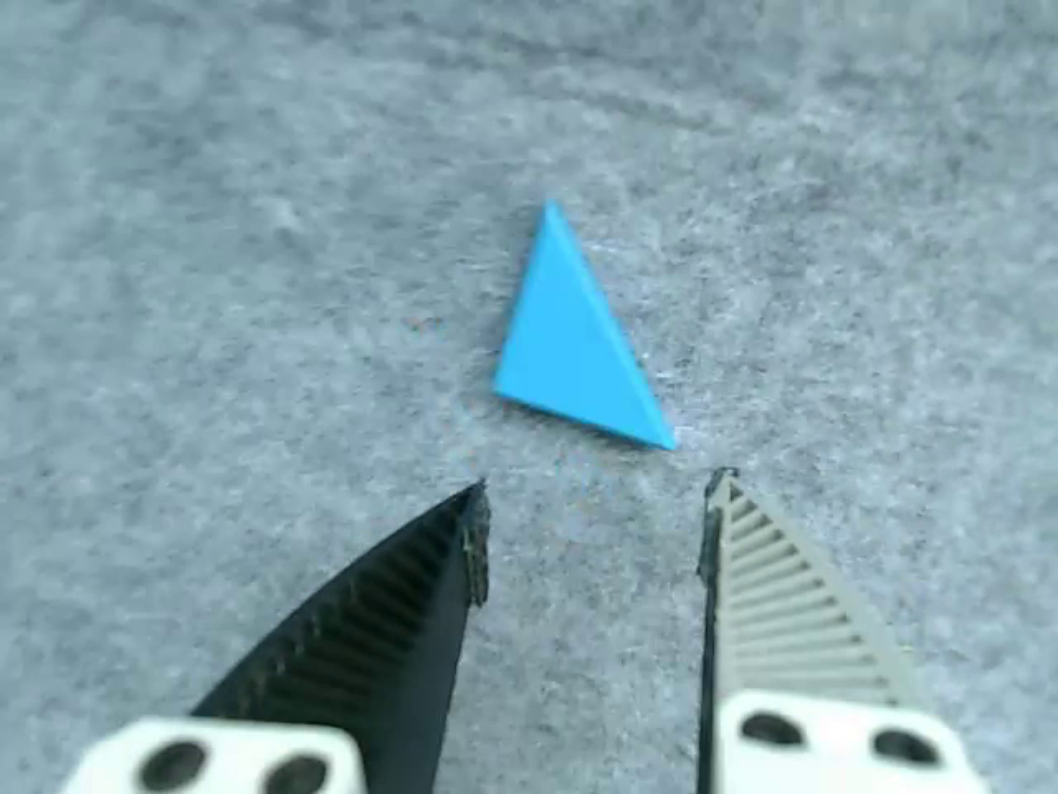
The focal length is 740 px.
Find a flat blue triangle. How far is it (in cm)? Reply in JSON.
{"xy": [574, 339], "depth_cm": 12.6}
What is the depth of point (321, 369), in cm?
13.5
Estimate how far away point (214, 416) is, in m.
0.140
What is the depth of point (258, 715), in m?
0.078
